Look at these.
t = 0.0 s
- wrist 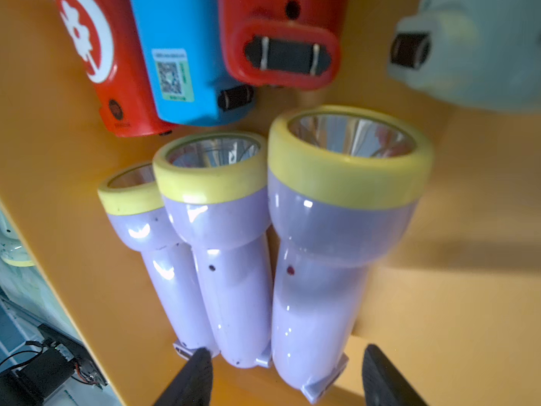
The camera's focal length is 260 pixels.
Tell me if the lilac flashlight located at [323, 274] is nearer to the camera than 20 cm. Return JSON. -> {"result": true}
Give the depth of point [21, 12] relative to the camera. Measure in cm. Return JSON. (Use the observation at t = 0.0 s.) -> {"result_cm": 10.9}
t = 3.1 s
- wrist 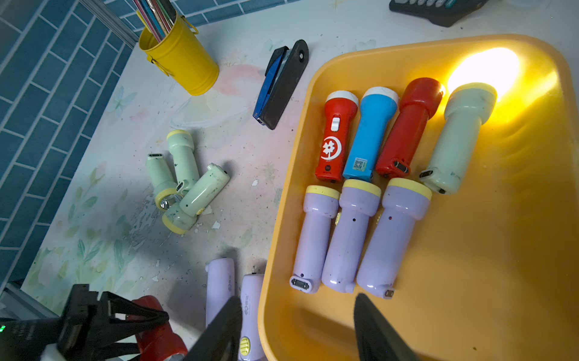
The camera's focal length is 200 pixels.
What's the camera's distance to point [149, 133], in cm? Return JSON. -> {"result_cm": 50.0}
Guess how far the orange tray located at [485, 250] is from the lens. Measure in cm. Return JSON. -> {"result_cm": 21.7}
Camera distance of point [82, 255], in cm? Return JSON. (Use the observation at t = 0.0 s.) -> {"result_cm": 13.6}
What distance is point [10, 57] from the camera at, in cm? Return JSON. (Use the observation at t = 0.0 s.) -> {"result_cm": 10.8}
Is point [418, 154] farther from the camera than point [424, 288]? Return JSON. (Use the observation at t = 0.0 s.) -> {"result": false}
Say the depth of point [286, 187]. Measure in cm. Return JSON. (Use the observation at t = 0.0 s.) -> {"result_cm": 6.9}
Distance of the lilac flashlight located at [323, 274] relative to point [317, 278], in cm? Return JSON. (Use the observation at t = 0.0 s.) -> {"result_cm": 0.3}
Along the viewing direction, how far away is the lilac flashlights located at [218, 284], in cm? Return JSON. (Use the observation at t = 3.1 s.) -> {"result_cm": 27.7}
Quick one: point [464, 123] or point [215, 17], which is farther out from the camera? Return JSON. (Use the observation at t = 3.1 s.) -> {"result": "point [215, 17]"}
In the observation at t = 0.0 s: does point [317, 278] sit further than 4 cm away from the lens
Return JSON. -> {"result": true}
